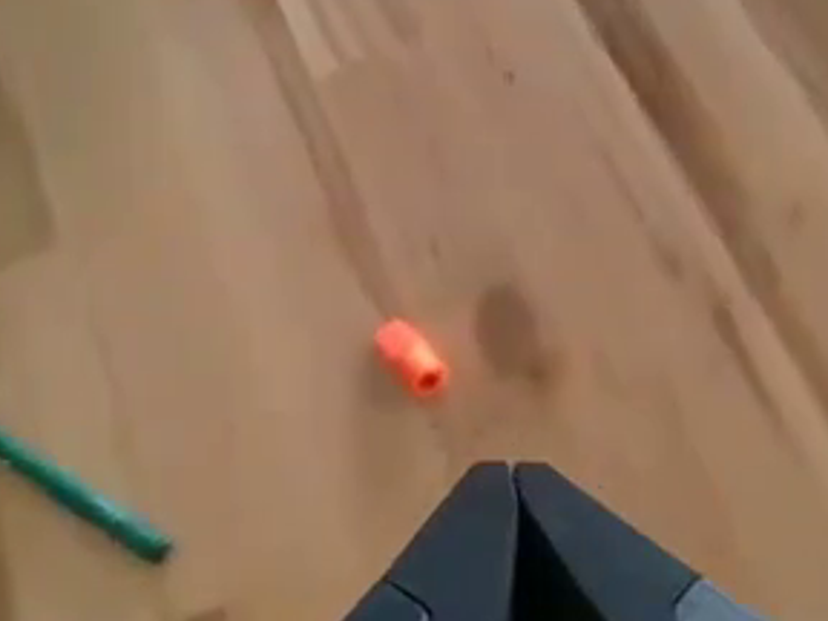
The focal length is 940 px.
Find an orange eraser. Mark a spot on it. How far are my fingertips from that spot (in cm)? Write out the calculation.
Where the fingertips would meet: at (522, 499), depth ≈ 10.9 cm
Orange eraser: at (403, 349), depth ≈ 25.7 cm
Ahead = object depth - fingertip depth = 25.7 - 10.9 = 14.8 cm
Right of the fingertips ≈ -1.8 cm
Down from the fingertips ≈ -1.6 cm
Total distance = √(ahead² + right² + down²) = √(14.8² + (-1.8)² + (-1.6)²) = 15.0 cm
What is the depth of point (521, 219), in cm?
26.8
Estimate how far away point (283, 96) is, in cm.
29.7
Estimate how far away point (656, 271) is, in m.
0.257
